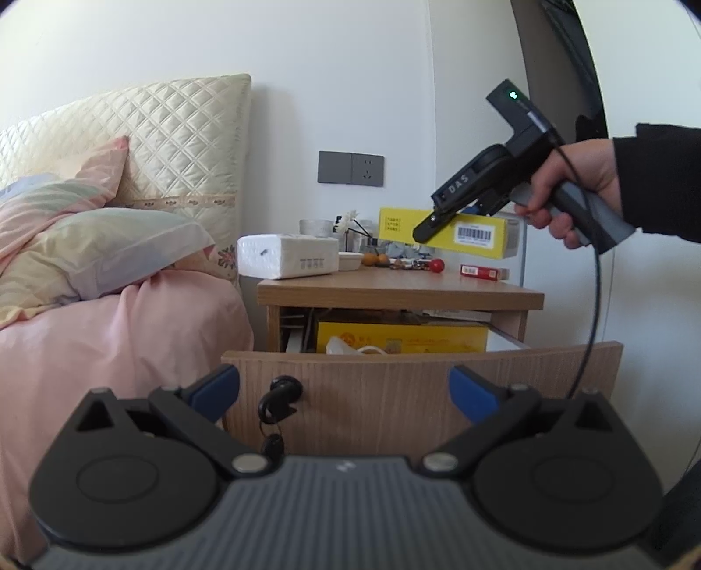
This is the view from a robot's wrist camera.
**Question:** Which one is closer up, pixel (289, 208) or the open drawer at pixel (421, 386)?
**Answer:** open drawer at pixel (421, 386)

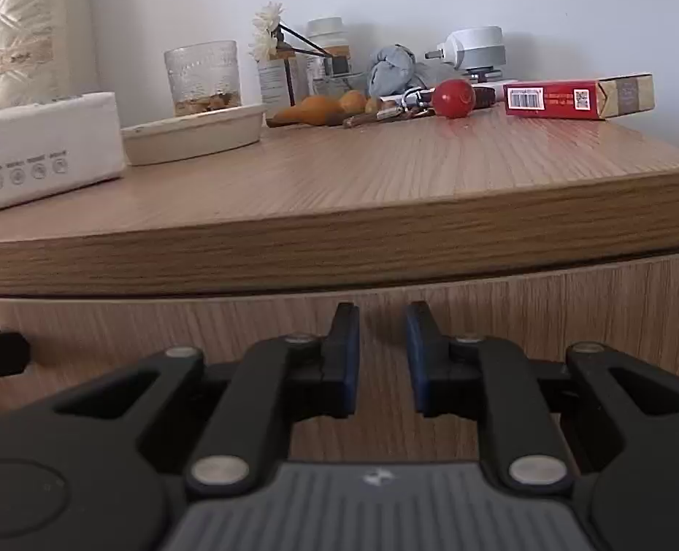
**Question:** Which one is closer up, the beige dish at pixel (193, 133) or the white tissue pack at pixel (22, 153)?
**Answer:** white tissue pack

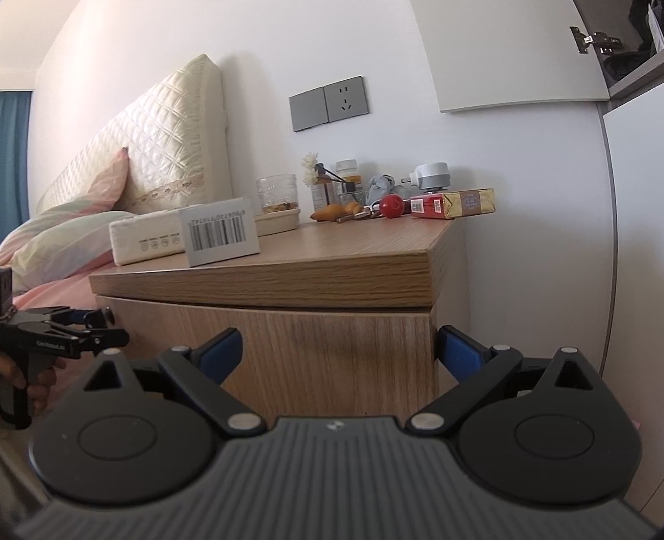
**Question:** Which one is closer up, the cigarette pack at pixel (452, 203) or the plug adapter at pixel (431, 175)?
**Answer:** cigarette pack

